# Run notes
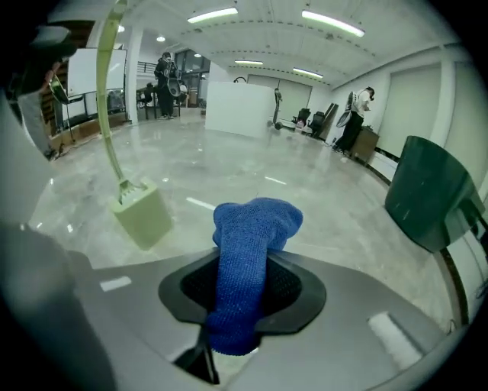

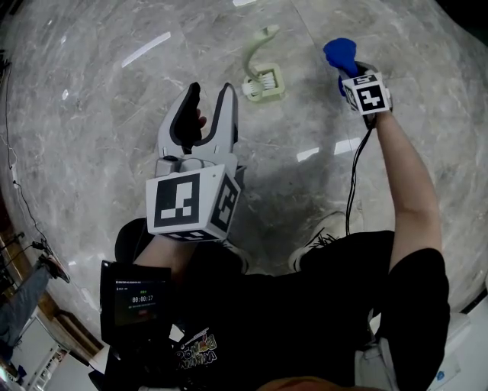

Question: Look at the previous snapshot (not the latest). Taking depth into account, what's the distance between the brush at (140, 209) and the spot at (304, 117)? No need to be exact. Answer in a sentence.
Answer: I'd say 216 inches.

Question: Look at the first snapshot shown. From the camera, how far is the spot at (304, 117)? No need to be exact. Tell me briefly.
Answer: Roughly 154 inches.

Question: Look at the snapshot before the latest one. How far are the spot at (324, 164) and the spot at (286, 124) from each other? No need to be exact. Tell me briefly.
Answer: approx 222 inches

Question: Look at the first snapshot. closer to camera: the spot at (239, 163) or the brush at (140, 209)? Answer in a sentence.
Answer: I'd say the brush at (140, 209).

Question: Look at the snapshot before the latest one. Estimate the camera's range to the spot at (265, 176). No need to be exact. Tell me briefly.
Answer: Maybe 20 inches.

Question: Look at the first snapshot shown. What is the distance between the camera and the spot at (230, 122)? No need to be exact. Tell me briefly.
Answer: Estimated at 47 inches.

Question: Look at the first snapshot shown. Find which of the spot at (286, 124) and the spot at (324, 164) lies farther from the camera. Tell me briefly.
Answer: the spot at (286, 124)

